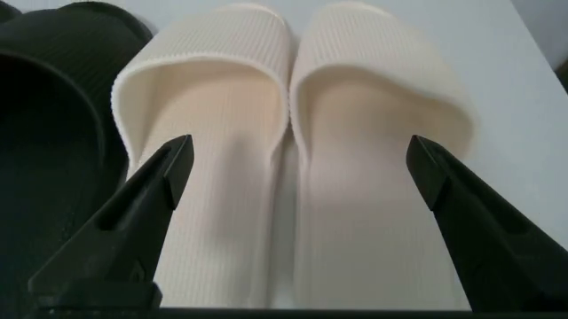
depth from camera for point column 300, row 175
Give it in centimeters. 19.1 centimeters
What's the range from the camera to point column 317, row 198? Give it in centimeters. 18.6 centimeters
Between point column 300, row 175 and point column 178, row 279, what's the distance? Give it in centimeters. 9.3 centimeters
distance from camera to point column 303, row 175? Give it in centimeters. 19.1 centimeters
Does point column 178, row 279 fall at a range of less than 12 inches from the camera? yes
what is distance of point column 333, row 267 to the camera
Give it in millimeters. 166 millimeters
